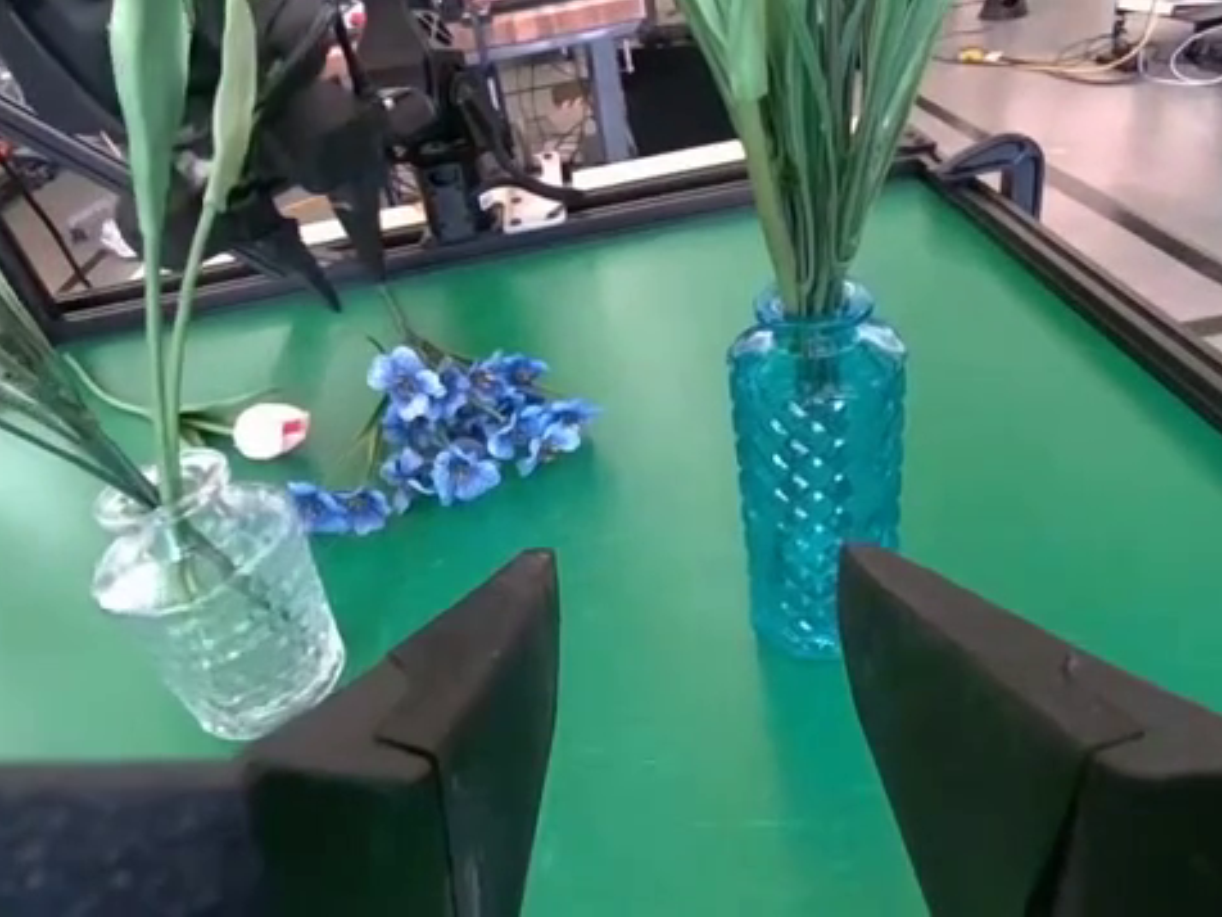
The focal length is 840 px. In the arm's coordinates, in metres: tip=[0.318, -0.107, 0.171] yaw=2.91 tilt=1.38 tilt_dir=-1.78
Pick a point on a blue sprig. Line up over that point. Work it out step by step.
Blue sprig: pixel (445, 432)
Where the gripper would land: below the image
Gap right in the image ≈ -0.114 m
Gap up in the image ≈ 0.288 m
Image right, in the arm's axes = (cos(yaw), sin(yaw)) = (cos(2.91), sin(2.91)) = (-0.973, 0.230)
Image up, in the arm's axes = (-sin(yaw), cos(yaw)) = (-0.230, -0.973)
Move = gap right × image right + gap up × image up = -0.114 × (-0.973, 0.230) + 0.288 × (-0.230, -0.973) = (0.045, -0.306) m
New position = tip + move = (0.318, -0.107) + (0.045, -0.306) = (0.363, -0.413) m
Length of the move = √(0.045² + (-0.306)²) = 0.309 m
Lined up before the move (within 0.02 m)? 0.309 ≥ 0.02, so no
